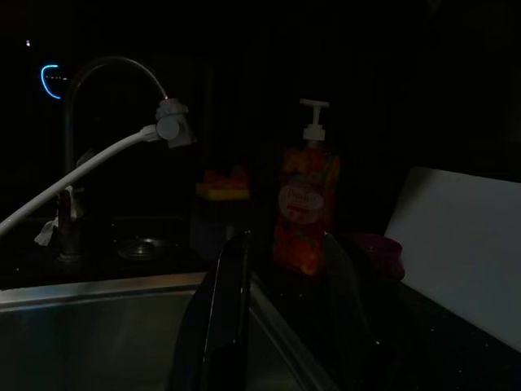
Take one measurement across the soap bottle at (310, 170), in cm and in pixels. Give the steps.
Physical size ≈ 26.5 cm
Opposite edges: (297, 271), (319, 102)
Size in the image = sqrt((319 - 297)^2 + (271 - 102)^2) = 170 px
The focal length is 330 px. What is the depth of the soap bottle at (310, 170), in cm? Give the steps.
Depth = focal length * physical size / size in the image = 330 * 26.5 / 170 = 51.4 cm
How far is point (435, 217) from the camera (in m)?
0.523
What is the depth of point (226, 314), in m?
0.070
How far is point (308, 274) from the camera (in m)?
0.520
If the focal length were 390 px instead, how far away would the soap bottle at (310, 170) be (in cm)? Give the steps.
Depth = focal length * physical size / size in the image = 390 * 26.5 / 170 = 60.8 cm
